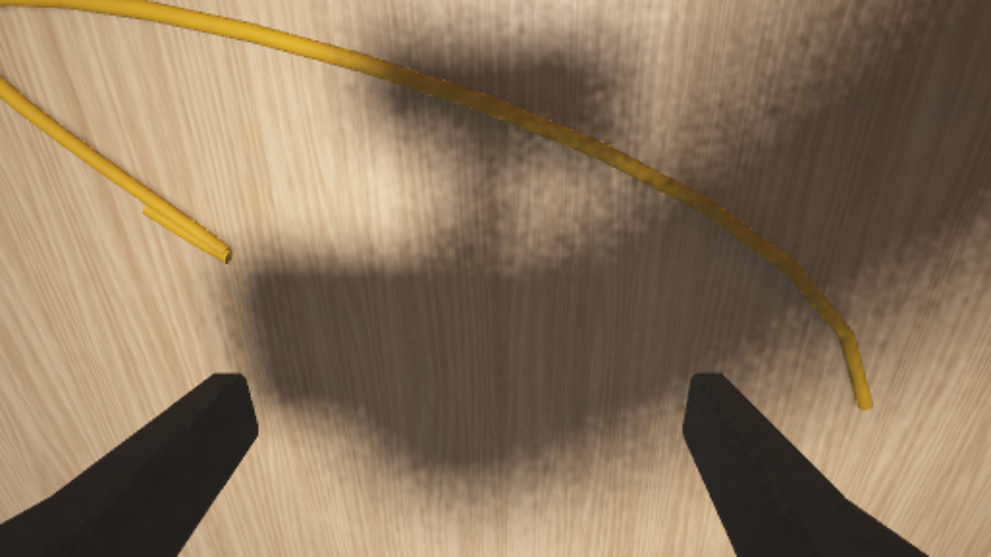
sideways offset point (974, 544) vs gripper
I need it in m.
0.263 m to the right
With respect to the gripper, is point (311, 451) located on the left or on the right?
Left
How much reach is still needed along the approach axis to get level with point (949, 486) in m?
Roughly 0.113 m
